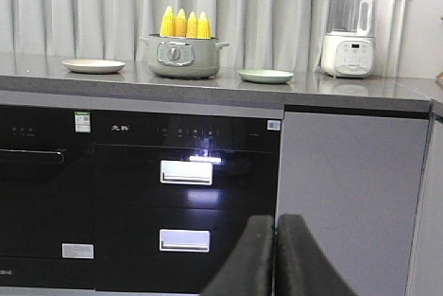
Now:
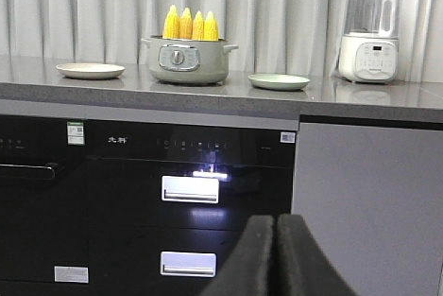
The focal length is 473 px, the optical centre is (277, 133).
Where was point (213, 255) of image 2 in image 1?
[207, 232]
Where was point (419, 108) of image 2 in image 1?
[390, 98]
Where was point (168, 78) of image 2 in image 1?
[165, 73]
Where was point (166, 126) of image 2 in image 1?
[165, 115]
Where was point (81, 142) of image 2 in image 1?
[88, 130]
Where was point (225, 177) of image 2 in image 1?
[218, 161]
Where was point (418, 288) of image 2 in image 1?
[392, 261]
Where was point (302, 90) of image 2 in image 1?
[287, 83]
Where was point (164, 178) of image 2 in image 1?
[163, 162]
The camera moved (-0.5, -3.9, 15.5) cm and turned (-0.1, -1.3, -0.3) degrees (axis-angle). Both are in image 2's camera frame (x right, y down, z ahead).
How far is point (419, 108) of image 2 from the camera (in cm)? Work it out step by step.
In image 1: (390, 98)
Lens distortion: small
With the camera's turn undone = (390, 98) rotated by (0.1, 1.3, 0.3) degrees = (402, 98)
Parallax in x = 402 - 419 = -17 px
Pixels from centre = 402 - 277 = 125 px
Depth = (focal length * move right - pixels from centre * move ahead) / parallax = (473 * (-0.5) - 125 * 15.5) / (-17) = (-236.5 - 1937.5) / (-17) = -2174 / (-17) = 127.9 cm
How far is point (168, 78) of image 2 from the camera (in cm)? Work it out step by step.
In image 1: (165, 73)
Lens distortion: small
With the camera's turn undone = (165, 73) rotated by (0.1, 1.3, 0.3) degrees = (177, 72)
Parallax in x = 177 - 168 = 9 px, too small to triangulate
Depth: about 139.3 cm
